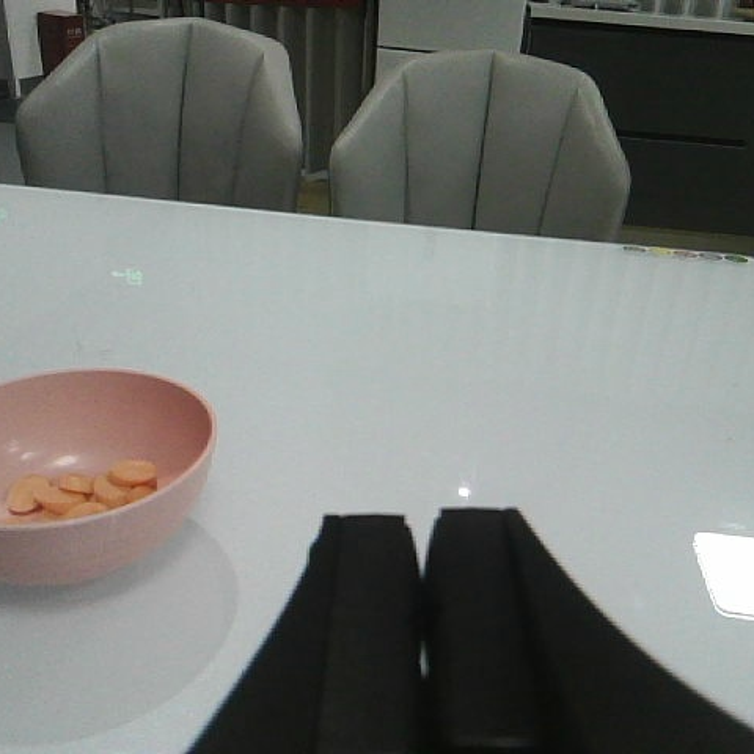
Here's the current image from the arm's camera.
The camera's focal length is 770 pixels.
- Where does the pink bowl located at (57, 423) sit, left or right, with respect to the gripper?
- left
- please estimate depth for the pink bowl located at (57, 423)
Measure in inches.
- roughly 16.1 in
